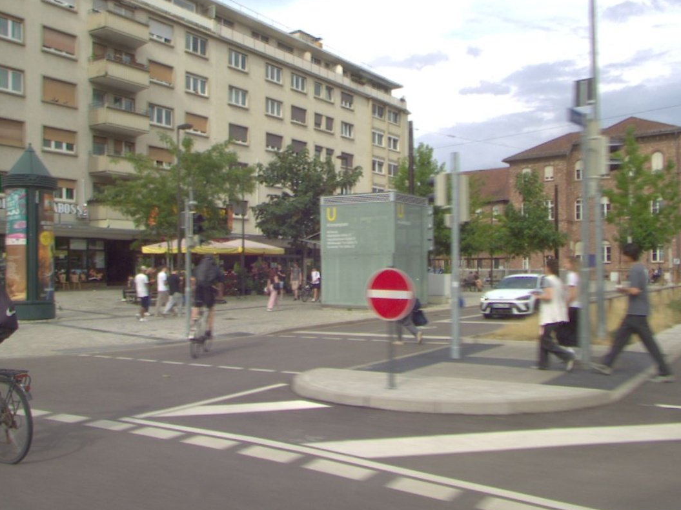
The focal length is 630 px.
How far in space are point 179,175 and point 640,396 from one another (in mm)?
21817

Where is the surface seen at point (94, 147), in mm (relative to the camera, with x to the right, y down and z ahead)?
(-15035, -6339, 37705)

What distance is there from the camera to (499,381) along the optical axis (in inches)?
350

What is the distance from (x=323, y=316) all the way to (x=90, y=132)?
23.2m

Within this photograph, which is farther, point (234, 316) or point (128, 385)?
point (234, 316)

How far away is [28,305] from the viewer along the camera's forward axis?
4857 millimetres

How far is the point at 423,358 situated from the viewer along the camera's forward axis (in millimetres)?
11435

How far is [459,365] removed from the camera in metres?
10.5

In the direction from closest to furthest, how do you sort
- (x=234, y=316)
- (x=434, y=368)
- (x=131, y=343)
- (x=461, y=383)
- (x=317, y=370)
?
(x=461, y=383) < (x=317, y=370) < (x=434, y=368) < (x=131, y=343) < (x=234, y=316)

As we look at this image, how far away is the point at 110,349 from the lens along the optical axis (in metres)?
13.5

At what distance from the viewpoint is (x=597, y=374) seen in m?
9.58

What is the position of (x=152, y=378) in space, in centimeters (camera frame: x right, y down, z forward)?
(-286, 181, 941)

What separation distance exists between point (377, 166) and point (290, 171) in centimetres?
3100

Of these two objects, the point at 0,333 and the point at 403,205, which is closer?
the point at 0,333

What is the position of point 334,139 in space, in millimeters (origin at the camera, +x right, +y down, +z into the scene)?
(-689, -10287, 59019)

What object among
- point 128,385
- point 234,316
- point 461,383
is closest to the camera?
point 461,383

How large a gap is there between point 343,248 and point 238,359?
13978 millimetres

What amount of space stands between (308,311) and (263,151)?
28.2 m

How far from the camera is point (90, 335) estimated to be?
15.8m

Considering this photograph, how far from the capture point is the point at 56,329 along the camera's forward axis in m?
16.9

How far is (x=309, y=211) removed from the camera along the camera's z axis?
112 ft

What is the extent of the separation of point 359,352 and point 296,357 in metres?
1.34

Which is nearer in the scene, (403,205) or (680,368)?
(680,368)
